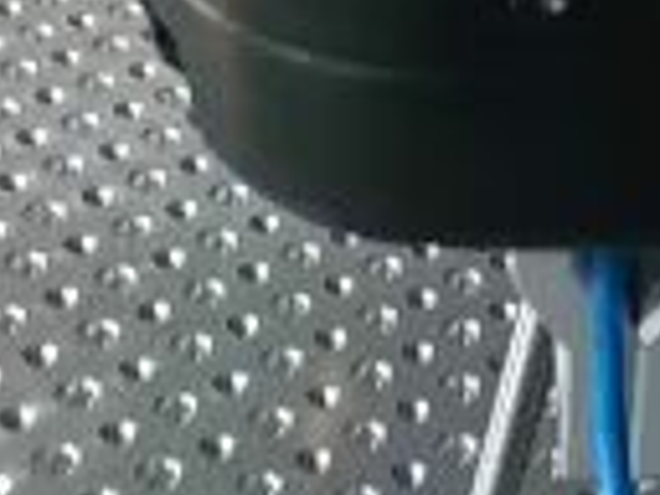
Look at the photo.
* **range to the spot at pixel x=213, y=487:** 32 centimeters.
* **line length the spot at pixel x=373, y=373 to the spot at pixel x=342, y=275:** 3 centimeters.
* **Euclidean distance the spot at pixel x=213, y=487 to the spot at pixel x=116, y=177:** 11 centimeters.
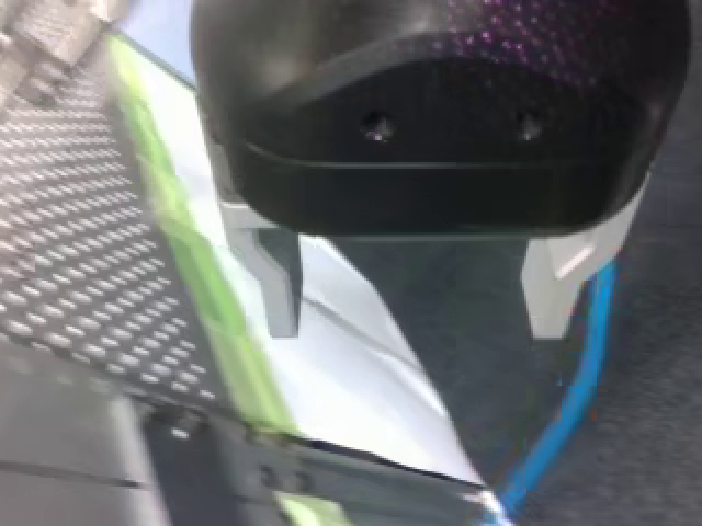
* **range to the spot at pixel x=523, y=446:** 65 centimeters.
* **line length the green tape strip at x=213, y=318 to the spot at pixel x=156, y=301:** 5 centimeters.
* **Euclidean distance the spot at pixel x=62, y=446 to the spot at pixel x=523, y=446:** 48 centimeters.
